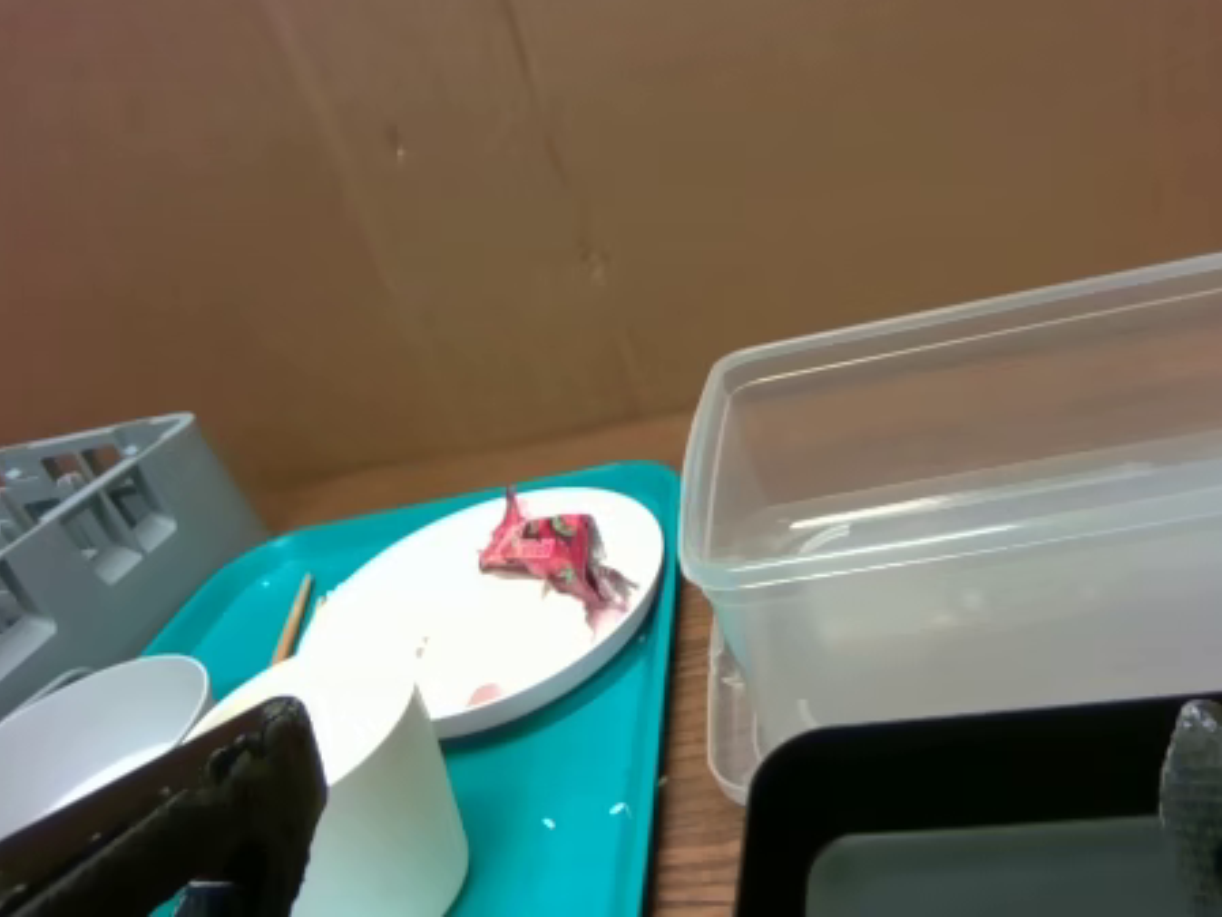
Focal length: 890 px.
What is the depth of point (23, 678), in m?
0.42
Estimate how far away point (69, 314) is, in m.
0.66
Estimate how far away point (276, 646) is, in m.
0.47
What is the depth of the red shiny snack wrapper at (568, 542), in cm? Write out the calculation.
True span ≈ 3.8 cm
Edges: (547, 582), (583, 515)
Apparent span = √((583 - 547)² + (582 - 515)²) = 76 px
Depth = focal length · true span / apparent span = 890 · 3.8 / 76 = 44.5 cm
